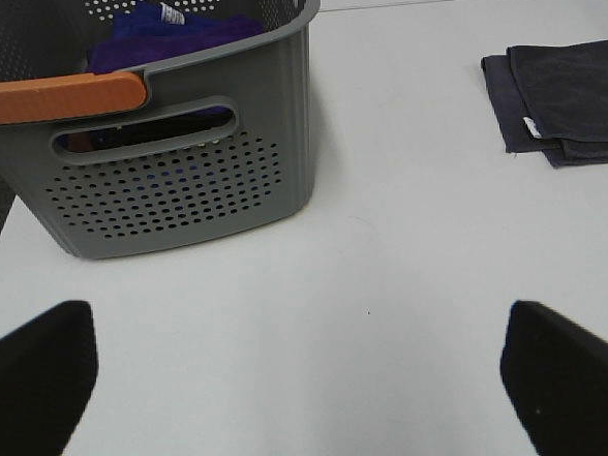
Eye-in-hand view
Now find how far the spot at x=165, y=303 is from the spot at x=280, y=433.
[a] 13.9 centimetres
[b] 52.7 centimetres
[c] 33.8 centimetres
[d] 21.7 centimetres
[a]
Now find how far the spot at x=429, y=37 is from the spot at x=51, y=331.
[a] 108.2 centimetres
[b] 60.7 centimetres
[b]
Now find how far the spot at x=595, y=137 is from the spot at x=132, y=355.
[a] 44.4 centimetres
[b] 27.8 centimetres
[a]
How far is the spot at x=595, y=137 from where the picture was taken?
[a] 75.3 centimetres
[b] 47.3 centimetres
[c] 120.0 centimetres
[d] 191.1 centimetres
[b]
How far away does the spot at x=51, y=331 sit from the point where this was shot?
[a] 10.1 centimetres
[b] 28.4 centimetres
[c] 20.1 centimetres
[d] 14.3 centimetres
[a]
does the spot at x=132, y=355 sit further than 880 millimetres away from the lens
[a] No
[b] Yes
[a]
